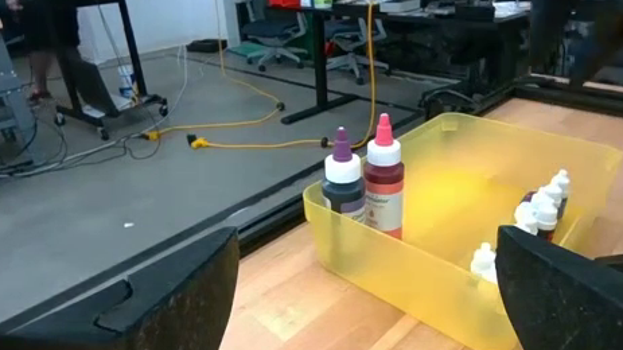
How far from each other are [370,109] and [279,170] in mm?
1120

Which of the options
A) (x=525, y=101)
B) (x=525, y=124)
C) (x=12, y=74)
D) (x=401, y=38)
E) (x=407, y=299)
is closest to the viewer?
(x=407, y=299)

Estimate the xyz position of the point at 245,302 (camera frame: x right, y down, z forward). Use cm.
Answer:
(-5.2, 10.0, 34.7)

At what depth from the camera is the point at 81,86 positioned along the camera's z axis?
3055 millimetres

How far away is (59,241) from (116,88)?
174.3cm

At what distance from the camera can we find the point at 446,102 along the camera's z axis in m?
0.699

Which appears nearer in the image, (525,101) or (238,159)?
(525,101)

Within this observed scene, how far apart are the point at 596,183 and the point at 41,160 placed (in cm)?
301.8

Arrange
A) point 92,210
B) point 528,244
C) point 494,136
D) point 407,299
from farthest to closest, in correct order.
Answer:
point 92,210
point 494,136
point 407,299
point 528,244

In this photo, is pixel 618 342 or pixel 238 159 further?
pixel 238 159

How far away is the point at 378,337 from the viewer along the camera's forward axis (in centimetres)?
30.7

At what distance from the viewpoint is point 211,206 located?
2191 mm

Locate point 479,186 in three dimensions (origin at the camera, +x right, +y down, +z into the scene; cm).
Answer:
(19.0, 1.3, 48.3)

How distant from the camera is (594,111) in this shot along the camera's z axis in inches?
26.53

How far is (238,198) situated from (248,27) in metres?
2.732

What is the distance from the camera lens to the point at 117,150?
9.363 feet

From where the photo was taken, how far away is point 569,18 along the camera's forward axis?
1.177 ft

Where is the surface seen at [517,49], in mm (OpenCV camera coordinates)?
(1142, -697, 2353)

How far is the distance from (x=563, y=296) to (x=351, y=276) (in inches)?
11.16

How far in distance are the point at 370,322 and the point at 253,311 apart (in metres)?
0.090

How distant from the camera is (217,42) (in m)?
4.735

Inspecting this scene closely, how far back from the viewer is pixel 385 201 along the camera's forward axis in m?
0.364

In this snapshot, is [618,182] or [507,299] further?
[618,182]
